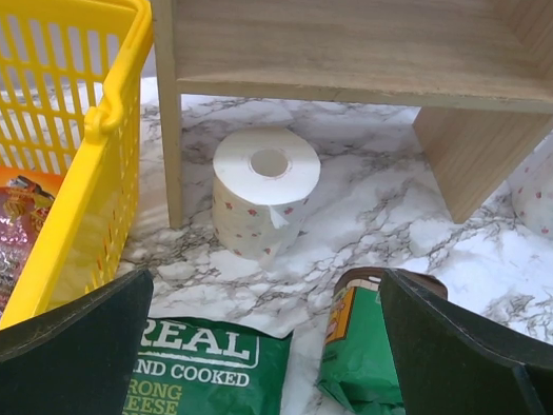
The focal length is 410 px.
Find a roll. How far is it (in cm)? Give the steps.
Position in the image: (265, 169)
Endpoints: (264, 261), (268, 128)
Apparent size = √((268 − 264)² + (261 − 128)²) = 133 px
True size ≈ 15.0 cm
Depth = focal length × true size ÷ apparent size = 410 × 15.0 ÷ 133 = 46.2 cm
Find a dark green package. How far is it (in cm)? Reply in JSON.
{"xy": [357, 374], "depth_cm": 34.0}
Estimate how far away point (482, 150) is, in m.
0.51
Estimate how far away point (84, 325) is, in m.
0.10
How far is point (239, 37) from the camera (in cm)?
36.8
